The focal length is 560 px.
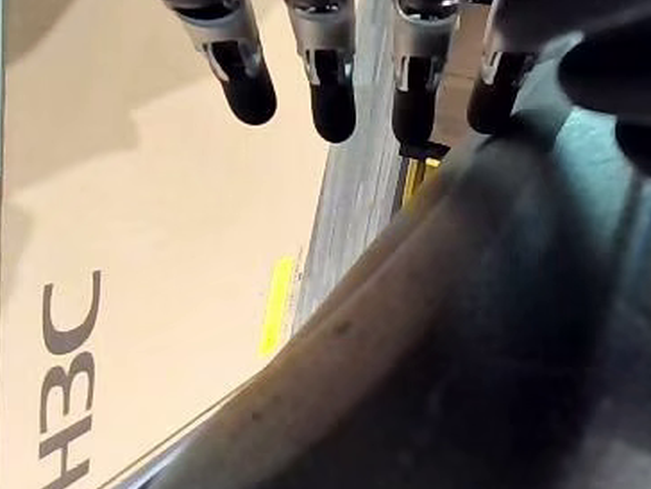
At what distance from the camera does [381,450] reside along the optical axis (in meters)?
0.069

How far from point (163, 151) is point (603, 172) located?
0.911ft

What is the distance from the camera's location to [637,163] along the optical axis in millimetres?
62

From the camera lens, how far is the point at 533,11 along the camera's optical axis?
5.9 cm

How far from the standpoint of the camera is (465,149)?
12.3cm

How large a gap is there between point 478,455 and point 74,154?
267 millimetres

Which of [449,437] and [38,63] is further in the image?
[38,63]

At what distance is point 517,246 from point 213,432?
0.183 ft

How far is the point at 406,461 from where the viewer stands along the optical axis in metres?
0.067

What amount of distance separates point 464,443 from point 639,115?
0.042m

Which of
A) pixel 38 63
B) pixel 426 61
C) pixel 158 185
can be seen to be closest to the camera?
pixel 426 61

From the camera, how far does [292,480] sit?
7.1 centimetres

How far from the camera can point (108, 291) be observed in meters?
0.331

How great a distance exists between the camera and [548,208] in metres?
0.089

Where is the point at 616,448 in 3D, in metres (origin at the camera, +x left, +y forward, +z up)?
(-0.033, 0.060, -0.023)

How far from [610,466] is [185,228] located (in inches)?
13.14

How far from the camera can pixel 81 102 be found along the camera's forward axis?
276 mm

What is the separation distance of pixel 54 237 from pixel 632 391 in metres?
0.284

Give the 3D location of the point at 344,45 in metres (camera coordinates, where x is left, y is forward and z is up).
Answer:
(-0.004, 0.126, 0.044)

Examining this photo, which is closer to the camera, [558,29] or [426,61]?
[558,29]

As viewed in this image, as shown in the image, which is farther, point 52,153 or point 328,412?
point 52,153

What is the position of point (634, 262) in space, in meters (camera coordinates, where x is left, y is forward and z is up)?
(-0.043, 0.075, -0.003)

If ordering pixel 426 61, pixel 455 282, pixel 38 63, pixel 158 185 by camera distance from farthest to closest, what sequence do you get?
1. pixel 158 185
2. pixel 38 63
3. pixel 426 61
4. pixel 455 282
